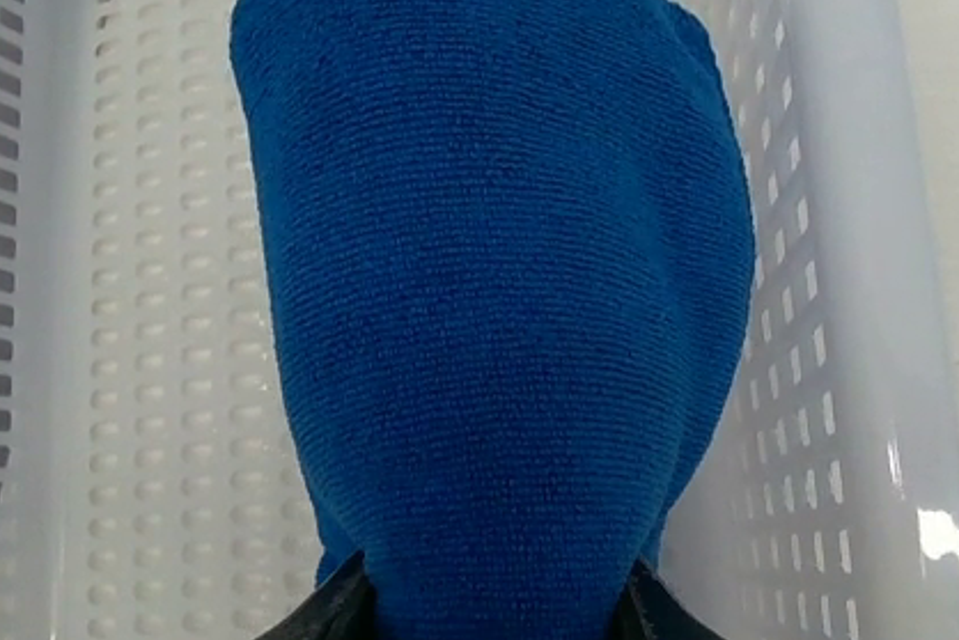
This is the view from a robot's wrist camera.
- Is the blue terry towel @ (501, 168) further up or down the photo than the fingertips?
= up
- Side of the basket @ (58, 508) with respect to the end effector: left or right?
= left
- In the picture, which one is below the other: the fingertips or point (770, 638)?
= point (770, 638)
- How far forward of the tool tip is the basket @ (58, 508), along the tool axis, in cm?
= 7.8
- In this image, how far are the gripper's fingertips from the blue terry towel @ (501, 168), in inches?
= 2.6
